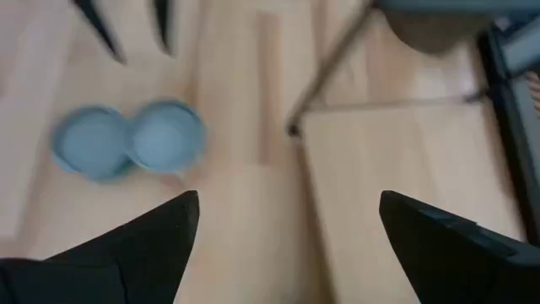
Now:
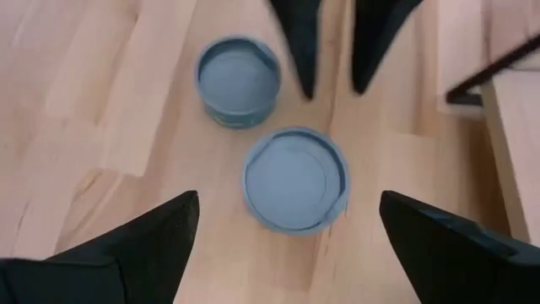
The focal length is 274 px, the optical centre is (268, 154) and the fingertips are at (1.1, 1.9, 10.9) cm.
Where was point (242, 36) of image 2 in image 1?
[94, 105]
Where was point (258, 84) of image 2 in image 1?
[114, 141]
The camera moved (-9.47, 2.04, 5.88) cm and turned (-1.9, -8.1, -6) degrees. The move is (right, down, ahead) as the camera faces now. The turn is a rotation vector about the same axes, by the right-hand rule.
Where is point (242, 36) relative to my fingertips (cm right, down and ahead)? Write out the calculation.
Match in image 1: (94, 105)
Lens distortion: small
Corrected for the turn = (94, 105) rotated by (1.9, 8.1, 6) degrees = (149, 85)
Disparity in x = 149 - 242 = -93 px
Pixels from centre = 149 - 268 = -119 px
Depth = (focal length × move right - pixels from centre × move ahead) / disparity = (274 × (-9.47) - (-119) × 5.88) / (-93) = (-2594.78 - (-699.72)) / (-93) = -1895.06 / (-93) = 20.4 cm
Right of the camera = (x - centre x) × depth / focal length = (242 - 268) × 20.4 / 274 = -1.9 cm
Down from the camera = (y - centre y) × depth / focal length = (36 - 154) × 20.4 / 274 = -8.8 cm
Offset = (right, down, depth) - fingertips = (-1.9, -8.8, 20.4) - (1.1, 1.9, 10.9) = (-3.0, -10.7, 9.5) cm
Between the fingers? no
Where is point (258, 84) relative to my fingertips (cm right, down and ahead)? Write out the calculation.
Match in image 1: (114, 141)
Lens distortion: small
Corrected for the turn = (114, 141) rotated by (1.9, 8.1, 6) degrees = (164, 120)
Disparity in x = 164 - 258 = -94 px
Pixels from centre = 164 - 268 = -104 px
Depth = (focal length × move right - pixels from centre × move ahead) / disparity = (274 × (-9.47) - (-104) × 5.88) / (-94) = (-2594.78 - (-611.52)) / (-94) = -1983.26 / (-94) = 21.1 cm
Right of the camera = (x - centre x) × depth / focal length = (258 - 268) × 21.1 / 274 = -0.8 cm
Down from the camera = (y - centre y) × depth / focal length = (84 - 154) × 21.1 / 274 = -5.4 cm
Offset = (right, down, depth) - fingertips = (-0.8, -5.4, 21.1) - (1.1, 1.9, 10.9) = (-1.9, -7.3, 10.2) cm
Between the fingers? no
